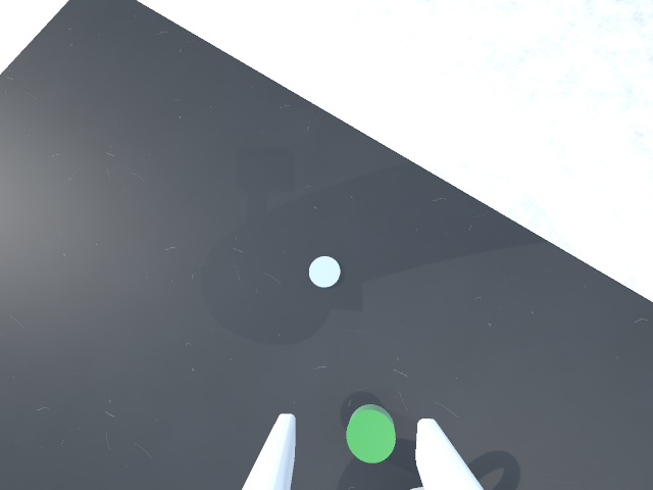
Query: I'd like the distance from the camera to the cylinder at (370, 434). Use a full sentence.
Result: From the viewpoint of this photo, the cylinder at (370, 434) is 25.5 cm away.
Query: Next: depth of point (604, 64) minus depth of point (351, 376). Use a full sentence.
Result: In this image, point (604, 64) is behind point (351, 376) by roughly 88.3 cm.
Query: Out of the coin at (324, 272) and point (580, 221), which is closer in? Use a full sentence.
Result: Weighing the coin at (324, 272) against point (580, 221) for camera distance, the nearer is the coin at (324, 272).
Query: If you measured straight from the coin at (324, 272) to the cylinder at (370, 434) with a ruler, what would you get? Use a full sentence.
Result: Measured in 3D, the distance from the coin at (324, 272) to the cylinder at (370, 434) is 12.0 cm.
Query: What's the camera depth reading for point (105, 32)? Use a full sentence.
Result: Point (105, 32) appears at a camera distance of 40.2 cm.
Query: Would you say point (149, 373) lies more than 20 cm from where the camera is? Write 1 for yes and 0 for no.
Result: 1
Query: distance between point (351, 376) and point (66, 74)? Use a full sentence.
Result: Going straight from point (351, 376) to point (66, 74) covers 41.1 cm.
